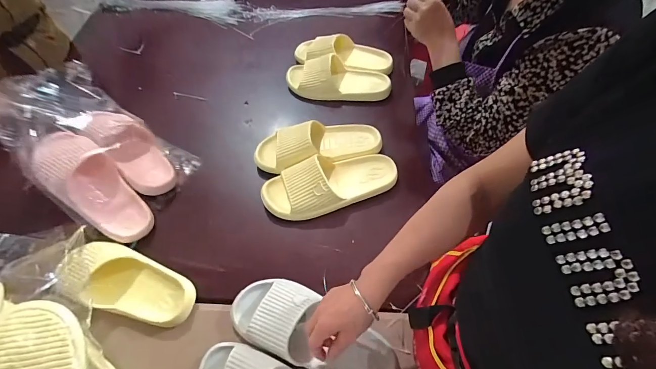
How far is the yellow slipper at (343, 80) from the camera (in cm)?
79.5
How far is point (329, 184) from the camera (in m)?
0.610
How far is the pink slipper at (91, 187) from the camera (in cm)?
60.9
